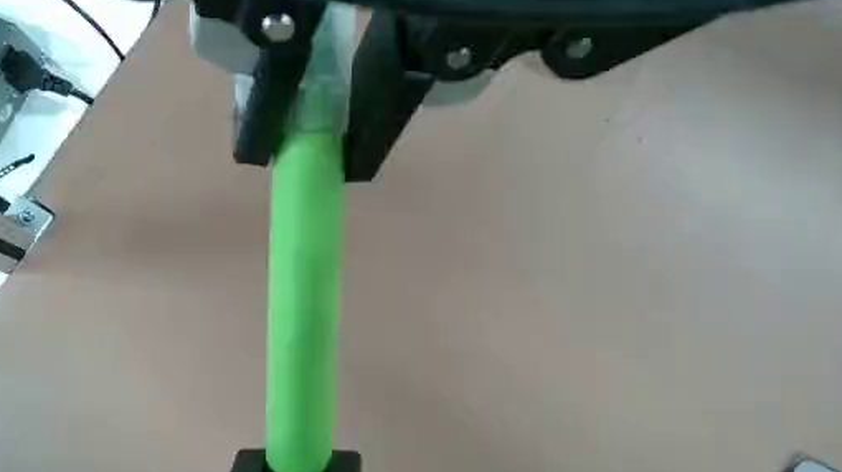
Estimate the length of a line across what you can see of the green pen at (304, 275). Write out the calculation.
Real span ≈ 1.4 cm
Edges: (268, 274), (339, 277)
Apparent span = sqrt((339 - 268)^2 + (277 - 274)^2) = 71 px
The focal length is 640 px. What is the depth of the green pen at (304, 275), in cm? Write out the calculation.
Distance from the camera = focal length * real span / apparent span = 640 * 1.4 / 71 = 12.6 cm
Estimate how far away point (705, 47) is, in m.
0.502
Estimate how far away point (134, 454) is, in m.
0.482
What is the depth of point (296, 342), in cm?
12.5
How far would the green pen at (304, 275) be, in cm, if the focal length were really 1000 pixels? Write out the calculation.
Distance from the camera = focal length * real span / apparent span = 1000 * 1.4 / 71 = 19.7 cm
